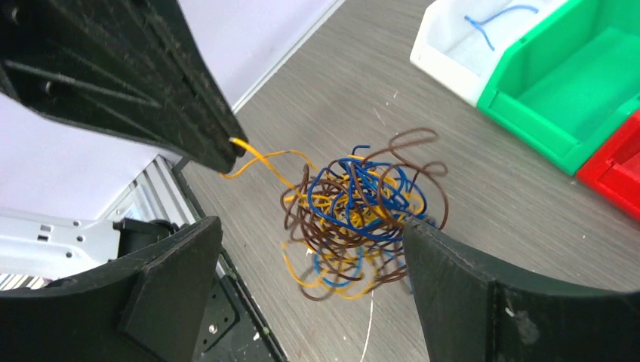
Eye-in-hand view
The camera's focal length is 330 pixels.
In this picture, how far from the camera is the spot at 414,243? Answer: around 132 millimetres
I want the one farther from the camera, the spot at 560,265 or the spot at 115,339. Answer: the spot at 560,265
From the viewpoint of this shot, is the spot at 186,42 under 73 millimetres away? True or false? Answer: false
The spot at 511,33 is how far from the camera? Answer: around 413 millimetres
